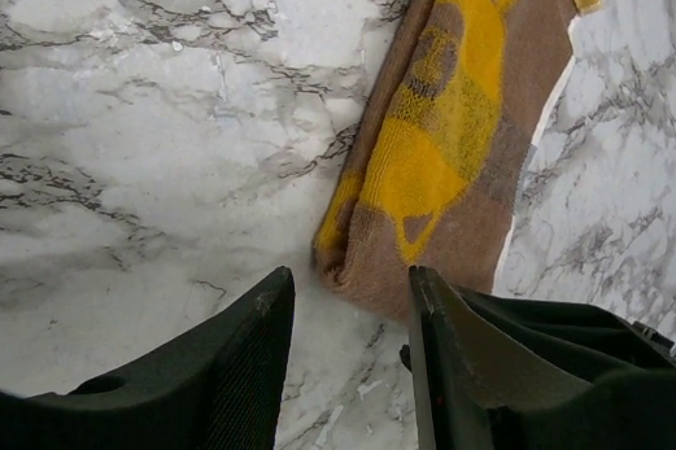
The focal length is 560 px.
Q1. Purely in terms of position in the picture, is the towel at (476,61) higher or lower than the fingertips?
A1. higher

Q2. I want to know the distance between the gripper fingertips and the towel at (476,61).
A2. 18.1 centimeters

